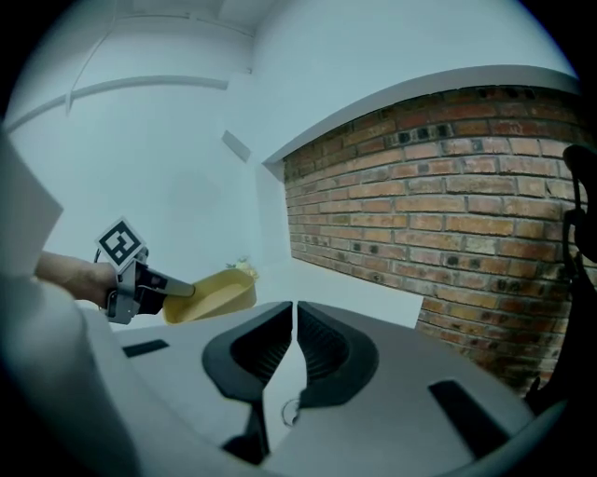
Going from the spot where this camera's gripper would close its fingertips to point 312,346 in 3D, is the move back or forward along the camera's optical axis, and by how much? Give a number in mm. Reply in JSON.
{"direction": "back", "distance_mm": 24}

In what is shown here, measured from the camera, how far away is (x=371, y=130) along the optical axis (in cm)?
43.6

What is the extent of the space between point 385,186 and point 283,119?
57.8cm

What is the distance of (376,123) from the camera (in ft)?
1.353

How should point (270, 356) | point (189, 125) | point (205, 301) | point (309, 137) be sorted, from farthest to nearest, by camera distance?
1. point (189, 125)
2. point (309, 137)
3. point (205, 301)
4. point (270, 356)

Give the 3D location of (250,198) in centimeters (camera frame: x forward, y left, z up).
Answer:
(88.4, 31.1, 24.4)

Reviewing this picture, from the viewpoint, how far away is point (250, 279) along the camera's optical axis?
0.265 metres

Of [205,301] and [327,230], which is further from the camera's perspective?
[327,230]

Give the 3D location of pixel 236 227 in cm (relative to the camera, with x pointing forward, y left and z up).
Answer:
(89.7, 41.0, 5.5)

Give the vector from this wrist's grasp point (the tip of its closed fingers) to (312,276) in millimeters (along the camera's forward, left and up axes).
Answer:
(583, -83, -150)

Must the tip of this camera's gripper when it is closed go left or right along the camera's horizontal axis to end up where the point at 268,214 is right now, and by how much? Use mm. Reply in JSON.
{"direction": "left", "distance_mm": 184}

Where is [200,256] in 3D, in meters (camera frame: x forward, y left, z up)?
(0.776, 0.612, -0.130)

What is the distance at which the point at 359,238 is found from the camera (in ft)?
1.891

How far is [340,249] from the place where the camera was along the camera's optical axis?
663 mm

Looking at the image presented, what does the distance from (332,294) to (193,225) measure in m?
0.853

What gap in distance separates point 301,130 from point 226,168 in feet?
1.862

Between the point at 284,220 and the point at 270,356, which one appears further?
the point at 284,220

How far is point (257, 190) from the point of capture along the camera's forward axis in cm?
84.0

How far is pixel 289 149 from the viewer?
2.267 ft

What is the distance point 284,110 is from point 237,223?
71.9cm

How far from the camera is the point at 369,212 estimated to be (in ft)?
1.714

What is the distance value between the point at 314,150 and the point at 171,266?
106.6cm

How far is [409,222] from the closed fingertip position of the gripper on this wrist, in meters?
0.507

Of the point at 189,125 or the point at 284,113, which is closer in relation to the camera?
the point at 284,113

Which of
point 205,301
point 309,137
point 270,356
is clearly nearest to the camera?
point 270,356

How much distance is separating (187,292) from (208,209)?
0.720m

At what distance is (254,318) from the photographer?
0.260ft
